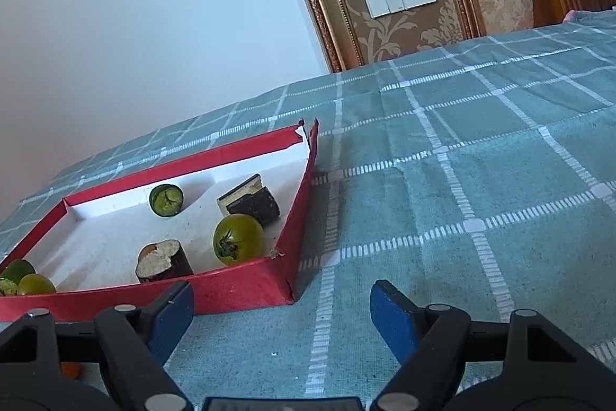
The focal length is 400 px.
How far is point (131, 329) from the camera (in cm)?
8.0
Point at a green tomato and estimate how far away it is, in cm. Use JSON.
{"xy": [238, 237], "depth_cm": 23.3}
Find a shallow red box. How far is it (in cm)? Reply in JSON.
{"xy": [90, 237], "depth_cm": 37.5}
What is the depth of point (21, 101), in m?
0.852
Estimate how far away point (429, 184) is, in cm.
26.0
